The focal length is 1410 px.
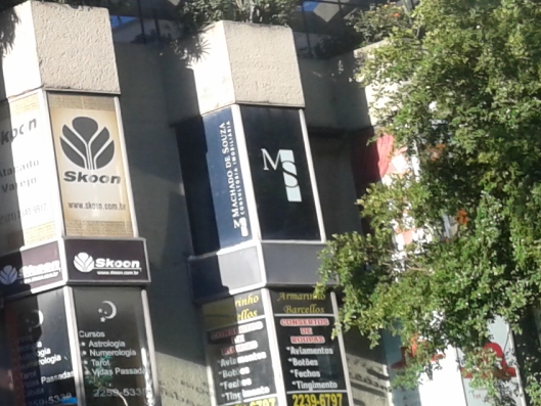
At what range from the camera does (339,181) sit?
85.7ft

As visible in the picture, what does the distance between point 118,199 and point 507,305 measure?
21.5ft

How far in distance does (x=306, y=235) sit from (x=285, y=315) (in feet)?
5.09

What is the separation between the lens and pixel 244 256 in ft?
74.4

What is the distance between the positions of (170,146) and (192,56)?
160 centimetres

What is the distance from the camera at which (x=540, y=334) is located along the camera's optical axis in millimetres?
23024

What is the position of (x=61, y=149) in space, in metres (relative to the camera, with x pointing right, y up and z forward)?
(-3.20, 0.83, 21.61)

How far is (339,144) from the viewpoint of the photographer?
26331 mm

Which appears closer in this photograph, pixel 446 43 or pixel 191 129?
pixel 446 43

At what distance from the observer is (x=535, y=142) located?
1672 centimetres

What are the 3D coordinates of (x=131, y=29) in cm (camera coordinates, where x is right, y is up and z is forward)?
(-254, 319, 2593)

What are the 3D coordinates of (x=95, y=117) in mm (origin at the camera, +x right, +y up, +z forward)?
(-2747, 1362, 22207)

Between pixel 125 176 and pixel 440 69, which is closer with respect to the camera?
pixel 440 69

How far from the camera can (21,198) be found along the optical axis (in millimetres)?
21542

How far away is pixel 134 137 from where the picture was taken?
23623mm

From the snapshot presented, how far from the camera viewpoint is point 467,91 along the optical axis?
18.5m

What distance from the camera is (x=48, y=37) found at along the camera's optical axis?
2218cm

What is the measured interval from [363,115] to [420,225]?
7.17m

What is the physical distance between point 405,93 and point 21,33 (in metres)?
6.47

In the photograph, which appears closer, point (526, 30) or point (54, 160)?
point (526, 30)

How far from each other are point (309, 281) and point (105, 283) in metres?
3.57
